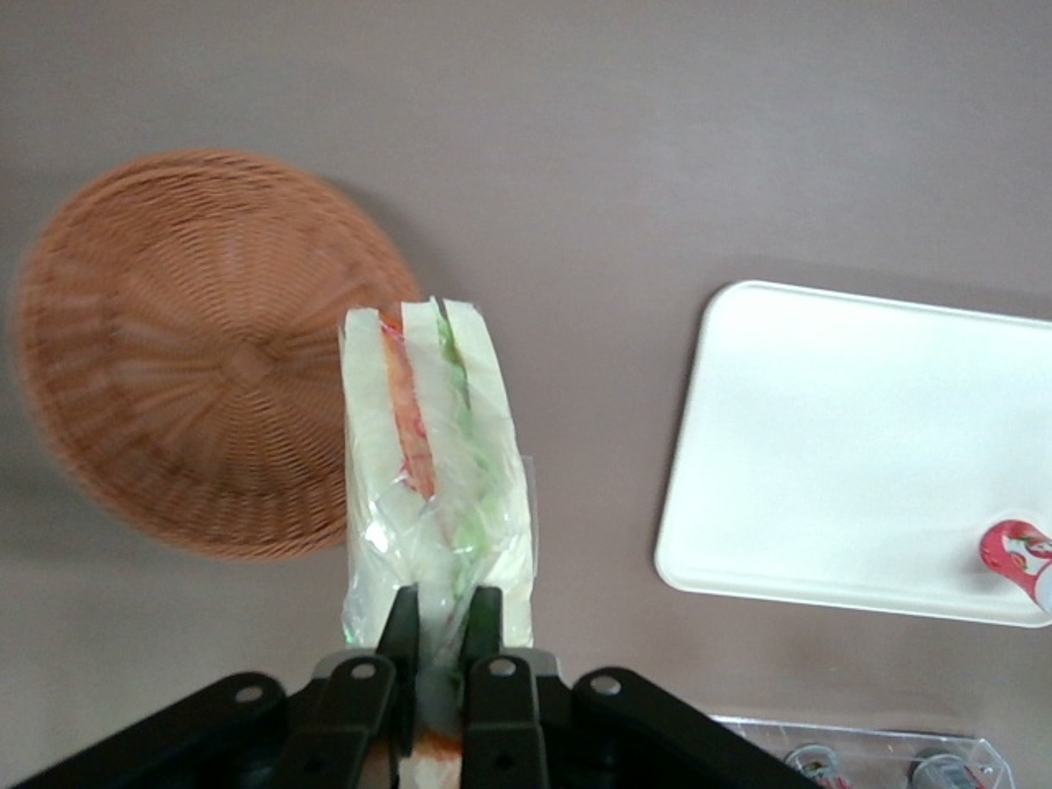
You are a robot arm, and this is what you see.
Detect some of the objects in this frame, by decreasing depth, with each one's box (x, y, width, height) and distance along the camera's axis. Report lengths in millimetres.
clear plastic container: [715, 717, 301, 72], 611 mm
white tray: [656, 281, 396, 345], 525 mm
brown wicker basket: [15, 150, 404, 409], 478 mm

